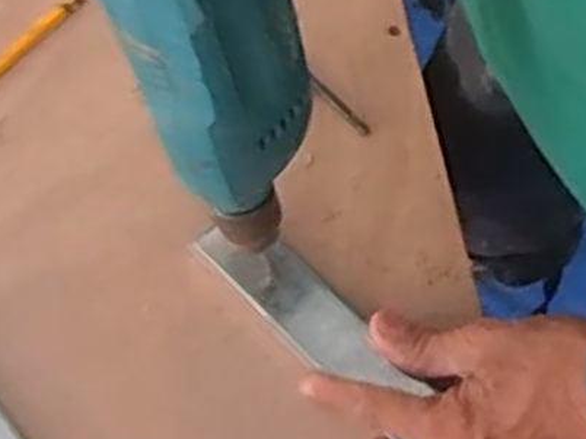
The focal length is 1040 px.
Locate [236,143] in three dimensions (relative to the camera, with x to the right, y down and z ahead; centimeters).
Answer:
(-2.3, -3.1, 42.9)

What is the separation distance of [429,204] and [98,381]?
0.684 ft

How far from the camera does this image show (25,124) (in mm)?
623

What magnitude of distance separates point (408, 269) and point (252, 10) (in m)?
0.236

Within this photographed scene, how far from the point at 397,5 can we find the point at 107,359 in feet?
0.896

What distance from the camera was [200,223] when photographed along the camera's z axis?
0.596m

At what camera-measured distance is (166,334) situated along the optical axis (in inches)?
22.38

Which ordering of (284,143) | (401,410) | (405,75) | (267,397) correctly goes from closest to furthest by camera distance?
(284,143) → (401,410) → (267,397) → (405,75)

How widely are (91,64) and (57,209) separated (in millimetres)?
96

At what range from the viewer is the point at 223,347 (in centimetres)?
56.4

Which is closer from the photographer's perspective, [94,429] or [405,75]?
[94,429]

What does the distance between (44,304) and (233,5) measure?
0.267 metres

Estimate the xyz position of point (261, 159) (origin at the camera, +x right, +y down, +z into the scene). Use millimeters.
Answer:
(-13, -26, 445)

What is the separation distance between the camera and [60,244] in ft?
1.960

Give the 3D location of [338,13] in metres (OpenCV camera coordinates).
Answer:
(0.027, -0.123, 0.620)

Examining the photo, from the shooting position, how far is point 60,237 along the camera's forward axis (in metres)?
0.599

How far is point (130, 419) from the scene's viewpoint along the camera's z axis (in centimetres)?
55.2

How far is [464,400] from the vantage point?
494 mm

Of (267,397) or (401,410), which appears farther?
(267,397)

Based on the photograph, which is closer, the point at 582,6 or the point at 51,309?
the point at 582,6

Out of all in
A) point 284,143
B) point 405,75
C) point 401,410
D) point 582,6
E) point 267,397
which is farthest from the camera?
point 405,75

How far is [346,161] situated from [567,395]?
194mm

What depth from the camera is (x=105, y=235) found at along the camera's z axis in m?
0.598
